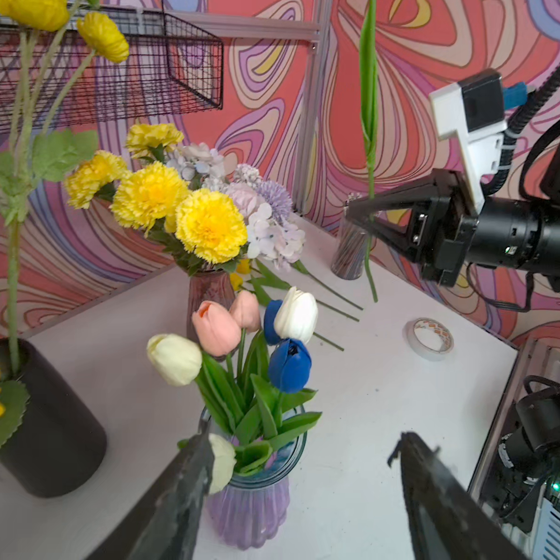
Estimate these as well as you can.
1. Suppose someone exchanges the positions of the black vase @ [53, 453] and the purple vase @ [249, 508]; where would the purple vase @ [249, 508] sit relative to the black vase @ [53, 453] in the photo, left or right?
left
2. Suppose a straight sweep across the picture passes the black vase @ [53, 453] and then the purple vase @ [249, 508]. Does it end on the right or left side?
right
